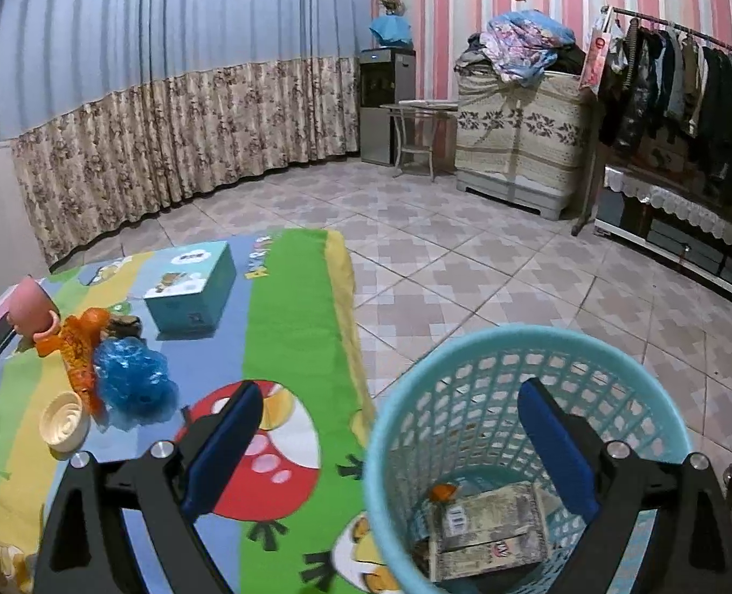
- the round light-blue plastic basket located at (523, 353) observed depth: 271 millimetres
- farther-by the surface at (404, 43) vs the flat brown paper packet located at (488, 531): 1894 millimetres
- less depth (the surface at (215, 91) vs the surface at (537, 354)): The surface at (537, 354)
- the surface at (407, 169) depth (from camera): 2527 millimetres
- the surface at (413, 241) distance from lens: 1508 millimetres
